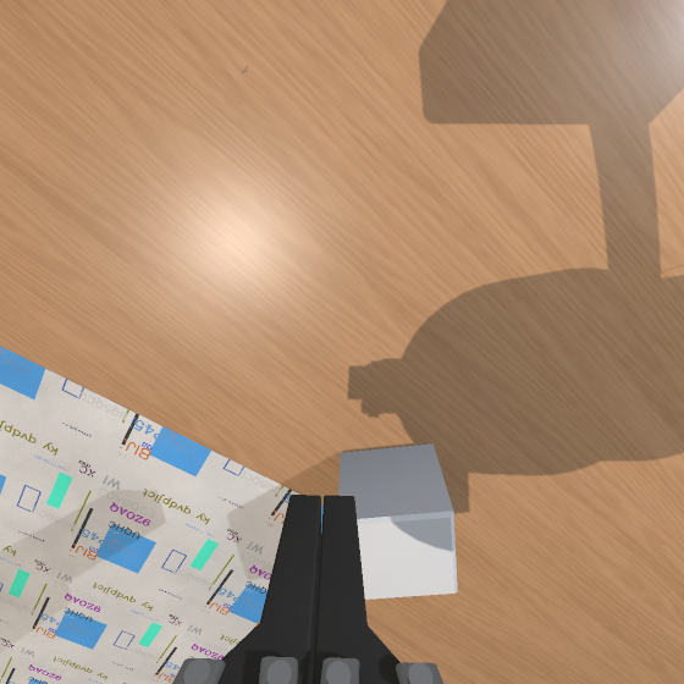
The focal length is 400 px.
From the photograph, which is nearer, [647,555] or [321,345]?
[321,345]

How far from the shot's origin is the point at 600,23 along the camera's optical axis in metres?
0.127

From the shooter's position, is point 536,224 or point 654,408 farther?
point 654,408

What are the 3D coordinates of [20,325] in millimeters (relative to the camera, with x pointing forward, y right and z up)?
(172, -140, 7)

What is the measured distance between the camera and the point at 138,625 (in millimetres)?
245

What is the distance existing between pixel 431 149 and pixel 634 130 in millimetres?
70

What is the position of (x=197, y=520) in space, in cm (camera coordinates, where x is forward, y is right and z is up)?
(21.1, -7.7, -9.6)

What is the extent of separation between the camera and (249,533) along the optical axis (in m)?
0.214

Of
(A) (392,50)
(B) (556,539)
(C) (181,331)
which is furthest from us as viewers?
(B) (556,539)

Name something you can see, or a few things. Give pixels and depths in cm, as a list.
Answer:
- block [402,520]: 15.0 cm

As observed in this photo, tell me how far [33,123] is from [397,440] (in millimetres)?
192

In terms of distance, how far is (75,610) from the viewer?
0.792 ft

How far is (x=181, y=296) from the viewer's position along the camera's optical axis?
165 millimetres

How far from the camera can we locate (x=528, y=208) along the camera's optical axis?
0.487 ft

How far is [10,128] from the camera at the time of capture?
0.471 feet

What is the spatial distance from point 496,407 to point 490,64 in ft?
0.438

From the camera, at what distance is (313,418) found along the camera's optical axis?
7.31 inches
